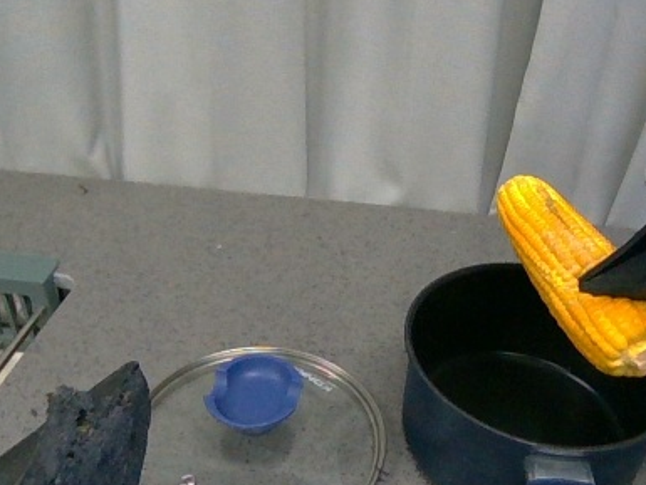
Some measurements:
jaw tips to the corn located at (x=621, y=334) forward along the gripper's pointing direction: 0.193 metres
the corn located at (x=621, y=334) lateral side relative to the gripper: Right
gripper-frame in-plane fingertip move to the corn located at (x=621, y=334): Right by 0.120 metres, down by 0.130 metres
